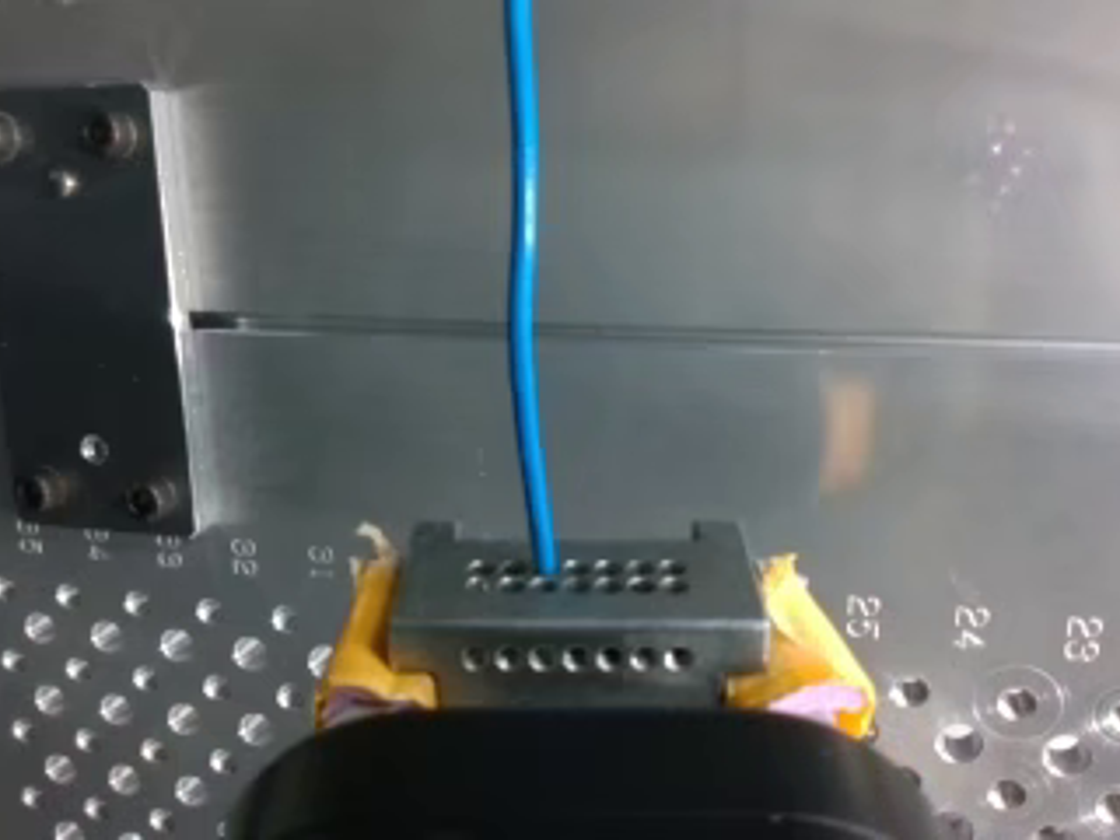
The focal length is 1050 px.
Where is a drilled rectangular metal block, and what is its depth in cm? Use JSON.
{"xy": [628, 631], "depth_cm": 11.1}
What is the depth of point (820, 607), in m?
0.21
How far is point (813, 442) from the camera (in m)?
0.21
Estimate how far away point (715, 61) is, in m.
0.19
